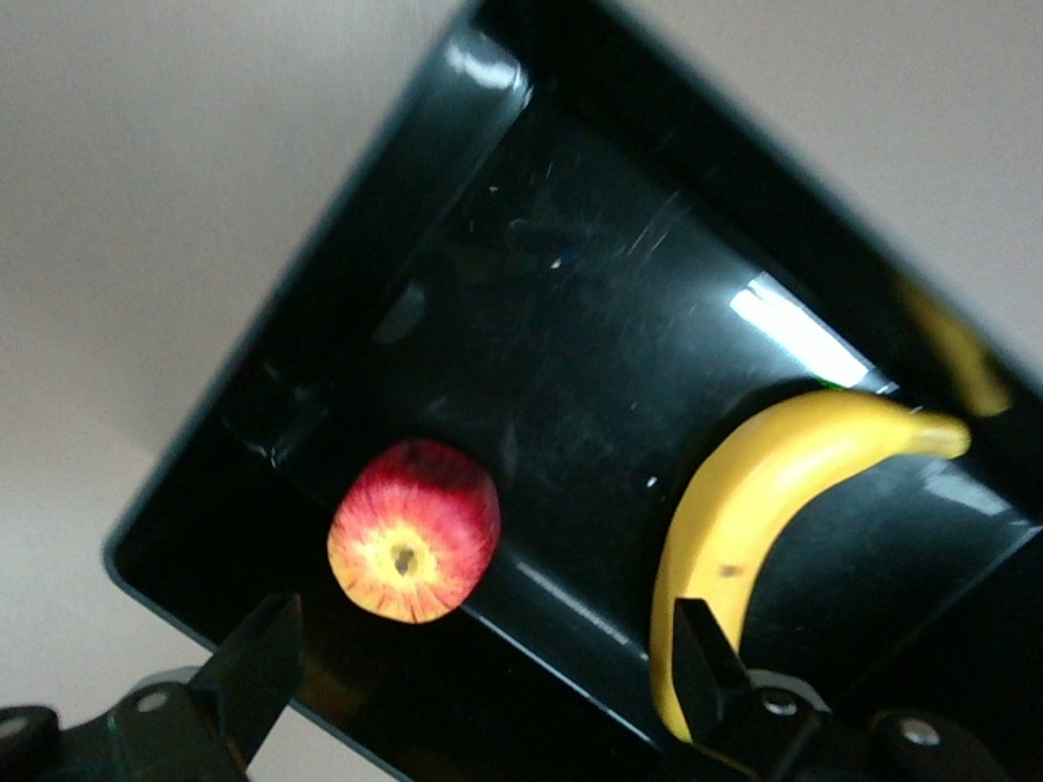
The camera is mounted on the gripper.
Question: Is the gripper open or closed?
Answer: Open

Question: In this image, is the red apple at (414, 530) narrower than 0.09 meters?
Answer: yes

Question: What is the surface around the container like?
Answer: It is a plain, light greyish-beige surface.

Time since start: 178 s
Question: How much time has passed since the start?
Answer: 178 seconds

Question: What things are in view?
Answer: A red and yellow apple, a yellow banana, a black tray and two dark gripper fingers are in view.

